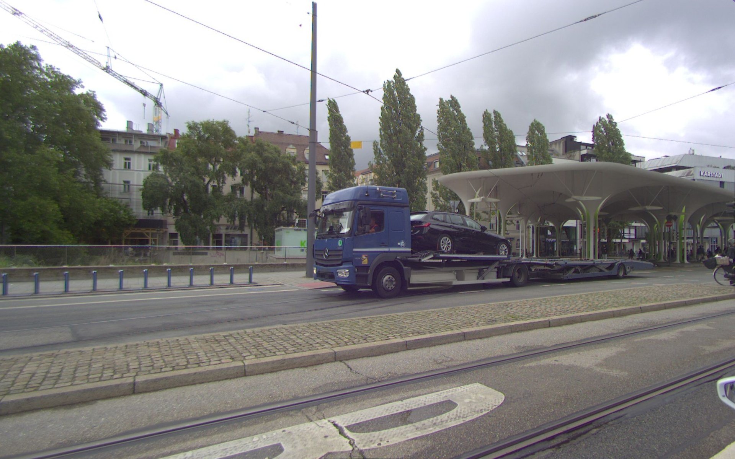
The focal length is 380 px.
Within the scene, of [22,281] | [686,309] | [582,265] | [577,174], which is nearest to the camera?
[686,309]

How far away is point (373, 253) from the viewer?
10310 millimetres

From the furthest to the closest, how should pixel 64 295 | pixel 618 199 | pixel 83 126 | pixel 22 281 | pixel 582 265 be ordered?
1. pixel 618 199
2. pixel 83 126
3. pixel 582 265
4. pixel 22 281
5. pixel 64 295

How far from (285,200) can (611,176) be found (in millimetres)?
35428

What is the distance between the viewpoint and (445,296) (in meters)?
9.93

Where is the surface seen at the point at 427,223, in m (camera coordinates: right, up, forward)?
(1.86, 0.27, 12.34)

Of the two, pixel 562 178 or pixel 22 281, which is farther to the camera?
pixel 562 178

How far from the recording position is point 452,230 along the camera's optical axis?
1282 cm

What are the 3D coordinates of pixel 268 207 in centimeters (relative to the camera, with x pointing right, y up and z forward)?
(-1331, 304, 4902)

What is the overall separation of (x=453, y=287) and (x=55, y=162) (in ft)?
150

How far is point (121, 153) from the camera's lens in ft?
187

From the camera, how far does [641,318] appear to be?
23.8ft

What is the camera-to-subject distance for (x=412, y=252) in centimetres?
1117

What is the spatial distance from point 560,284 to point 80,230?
52266mm

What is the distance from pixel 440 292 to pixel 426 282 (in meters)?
0.50

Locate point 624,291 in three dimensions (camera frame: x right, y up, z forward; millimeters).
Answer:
(6702, -1505, 9941)

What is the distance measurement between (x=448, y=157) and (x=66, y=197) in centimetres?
5126

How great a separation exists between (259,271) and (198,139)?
3696 cm

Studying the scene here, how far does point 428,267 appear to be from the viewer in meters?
11.5

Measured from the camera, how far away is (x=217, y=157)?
5011 cm

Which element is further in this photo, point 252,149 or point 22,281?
point 252,149

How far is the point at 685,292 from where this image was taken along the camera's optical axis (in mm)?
10022
